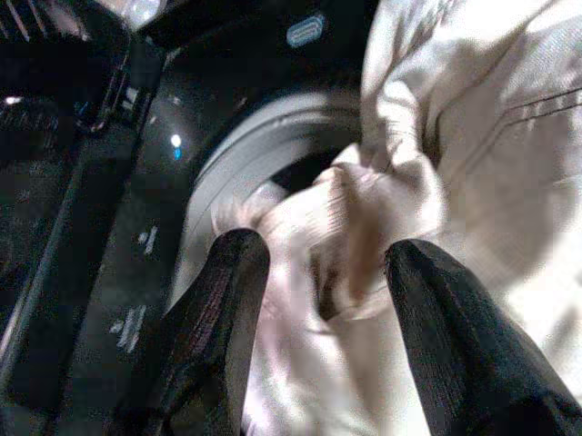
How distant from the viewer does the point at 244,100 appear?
43.4cm

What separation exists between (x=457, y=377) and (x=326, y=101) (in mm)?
371

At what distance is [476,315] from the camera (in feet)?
0.219

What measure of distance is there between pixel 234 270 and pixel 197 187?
40.6cm

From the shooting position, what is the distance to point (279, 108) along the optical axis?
43.2 cm

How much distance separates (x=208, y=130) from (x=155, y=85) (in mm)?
78

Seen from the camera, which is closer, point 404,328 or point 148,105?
point 404,328

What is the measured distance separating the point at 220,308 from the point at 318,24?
304 millimetres

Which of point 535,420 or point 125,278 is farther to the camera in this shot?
point 125,278

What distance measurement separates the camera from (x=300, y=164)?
1.627 feet

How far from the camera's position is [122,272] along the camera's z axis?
0.381m

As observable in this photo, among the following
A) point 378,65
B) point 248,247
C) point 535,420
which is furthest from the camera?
point 378,65

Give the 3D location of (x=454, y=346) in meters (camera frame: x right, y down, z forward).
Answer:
(0.028, 0.023, 0.065)

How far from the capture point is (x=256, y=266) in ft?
0.302

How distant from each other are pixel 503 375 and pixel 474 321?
0.034 ft

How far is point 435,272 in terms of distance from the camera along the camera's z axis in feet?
0.262

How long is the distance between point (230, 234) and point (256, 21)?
1.037 ft

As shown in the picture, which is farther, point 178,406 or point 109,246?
point 109,246

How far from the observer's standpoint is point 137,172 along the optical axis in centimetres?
40.5

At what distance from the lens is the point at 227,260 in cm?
8.2

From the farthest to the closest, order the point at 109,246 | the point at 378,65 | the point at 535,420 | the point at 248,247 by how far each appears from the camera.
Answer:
the point at 109,246
the point at 378,65
the point at 248,247
the point at 535,420

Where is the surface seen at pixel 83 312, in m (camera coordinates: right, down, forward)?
(-0.198, 0.089, 0.345)

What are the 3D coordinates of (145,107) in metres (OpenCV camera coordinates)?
(-0.164, -0.121, 0.408)
